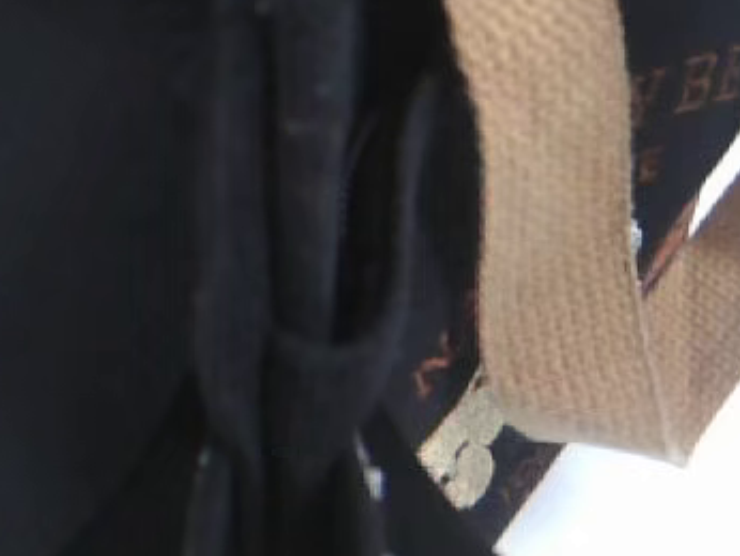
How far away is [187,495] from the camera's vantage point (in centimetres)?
9.1

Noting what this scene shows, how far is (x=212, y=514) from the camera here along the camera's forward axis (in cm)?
8.9

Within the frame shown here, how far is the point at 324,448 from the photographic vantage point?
0.100 m

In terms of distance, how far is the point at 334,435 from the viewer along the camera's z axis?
100 millimetres

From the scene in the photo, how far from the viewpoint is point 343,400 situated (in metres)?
0.097

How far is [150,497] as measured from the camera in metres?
0.091
